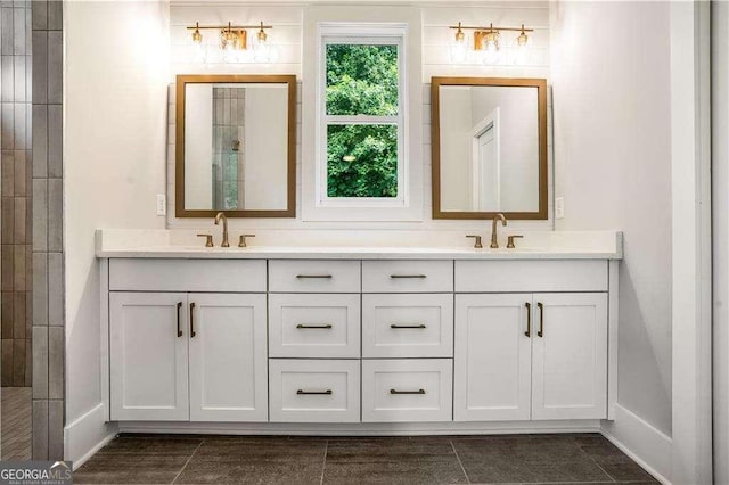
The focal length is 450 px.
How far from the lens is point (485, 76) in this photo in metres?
2.69

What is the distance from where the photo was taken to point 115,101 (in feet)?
7.10

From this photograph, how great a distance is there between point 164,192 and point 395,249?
1404 mm

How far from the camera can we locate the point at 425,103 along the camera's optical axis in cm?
269

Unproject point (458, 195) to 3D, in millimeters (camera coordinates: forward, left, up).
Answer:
(2672, -556, 280)

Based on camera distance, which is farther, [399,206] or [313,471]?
[399,206]

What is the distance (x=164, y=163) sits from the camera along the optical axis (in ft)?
8.72

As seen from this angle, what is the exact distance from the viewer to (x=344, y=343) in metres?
2.08

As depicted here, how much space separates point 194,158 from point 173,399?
1.36 metres

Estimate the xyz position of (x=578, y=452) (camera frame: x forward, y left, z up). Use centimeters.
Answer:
(197, -93, -92)

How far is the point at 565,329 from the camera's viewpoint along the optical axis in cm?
210

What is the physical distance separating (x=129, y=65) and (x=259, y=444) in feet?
6.43

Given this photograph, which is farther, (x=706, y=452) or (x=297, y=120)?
(x=297, y=120)

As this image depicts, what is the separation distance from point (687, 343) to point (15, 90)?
3713 mm

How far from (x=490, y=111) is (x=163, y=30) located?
1970 millimetres

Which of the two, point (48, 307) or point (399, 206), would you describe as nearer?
point (48, 307)

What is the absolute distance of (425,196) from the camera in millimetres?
2684

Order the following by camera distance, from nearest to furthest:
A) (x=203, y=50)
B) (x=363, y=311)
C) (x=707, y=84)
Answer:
(x=707, y=84), (x=363, y=311), (x=203, y=50)

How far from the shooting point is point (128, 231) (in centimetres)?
228

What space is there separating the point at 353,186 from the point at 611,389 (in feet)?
5.58

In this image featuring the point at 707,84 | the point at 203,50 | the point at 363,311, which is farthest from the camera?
the point at 203,50

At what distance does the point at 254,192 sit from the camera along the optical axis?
2.66 metres

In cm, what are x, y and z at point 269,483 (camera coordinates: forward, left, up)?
(173, 36, -92)
